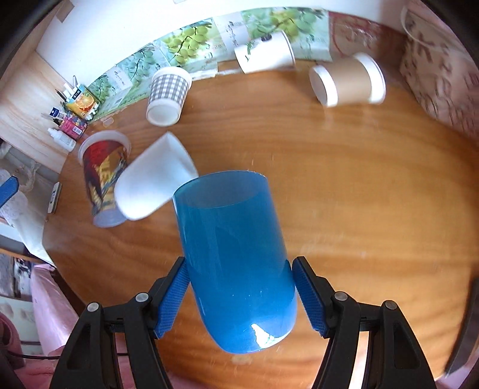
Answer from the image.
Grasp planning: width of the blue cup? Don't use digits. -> six centimetres
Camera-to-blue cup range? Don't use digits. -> nine centimetres
